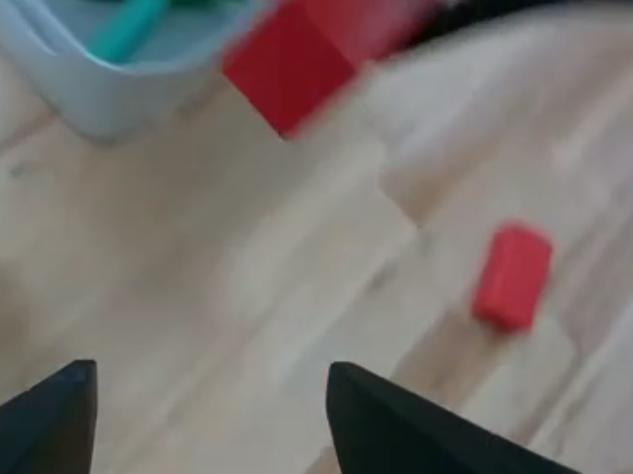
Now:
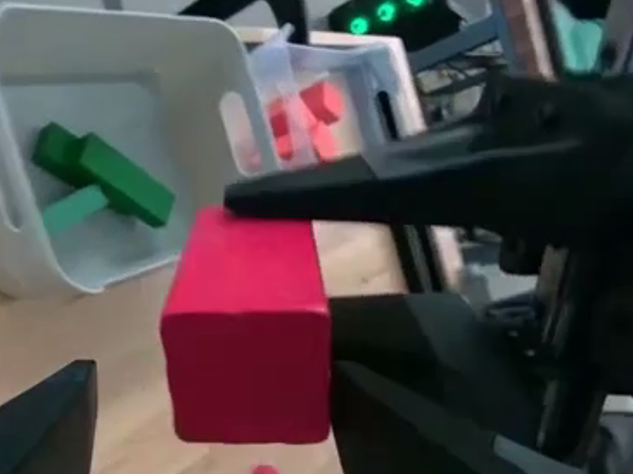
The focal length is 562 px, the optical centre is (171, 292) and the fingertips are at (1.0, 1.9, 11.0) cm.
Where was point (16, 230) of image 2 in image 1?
[54, 53]
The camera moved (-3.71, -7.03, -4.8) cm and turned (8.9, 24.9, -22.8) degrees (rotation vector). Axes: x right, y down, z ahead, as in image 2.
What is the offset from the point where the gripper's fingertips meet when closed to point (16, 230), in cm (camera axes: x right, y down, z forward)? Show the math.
Match in image 1: (54, 53)
Lens distortion: small
Without the rotation = (54, 53) rotated by (-8.9, -24.9, 22.8) degrees = (-115, 40)
Disparity in y = 40 - 230 = -190 px
Pixels from centre = 40 - 292 = -252 px
Depth = (focal length · move down - pixels from centre · move ahead) / disparity = (562 · (-7.03) - (-252) · (-4.8)) / (-190) = (-3950.86 - 1209.6) / (-190) = -5160.46 / (-190) = 27.2 cm
Right of the camera = (x - centre x) · depth / focal length = (16 - 171) · 27.2 / 562 = -7.5 cm
Down from the camera = (y - centre y) · depth / focal length = (230 - 292) · 27.2 / 562 = -3.0 cm
Offset = (right, down, depth) - fingertips = (-7.5, -3.0, 27.2) - (1.0, 1.9, 11.0) = (-8.5, -4.9, 16.2) cm
Would the fingertips close on that exact spot? no
